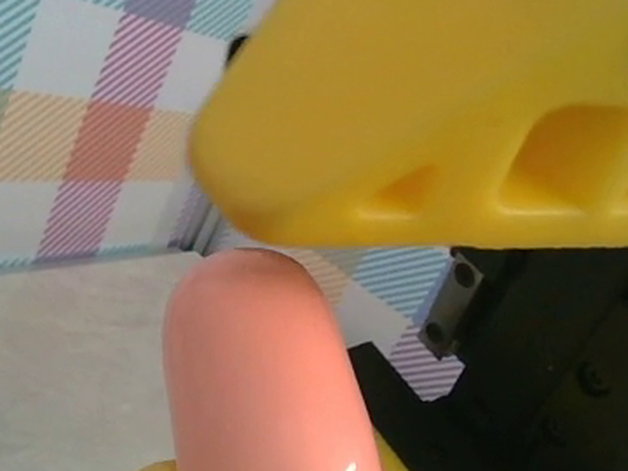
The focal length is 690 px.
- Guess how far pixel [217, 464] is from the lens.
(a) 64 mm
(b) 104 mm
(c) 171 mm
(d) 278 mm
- (a)
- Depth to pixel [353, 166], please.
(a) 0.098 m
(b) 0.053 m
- (b)
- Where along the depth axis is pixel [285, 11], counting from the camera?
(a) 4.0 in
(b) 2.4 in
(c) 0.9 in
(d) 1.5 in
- (b)
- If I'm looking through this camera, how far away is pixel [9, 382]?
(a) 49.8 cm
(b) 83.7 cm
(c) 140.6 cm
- (a)
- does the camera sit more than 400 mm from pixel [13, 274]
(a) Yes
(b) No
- (a)
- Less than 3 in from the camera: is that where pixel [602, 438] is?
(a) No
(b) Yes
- (a)
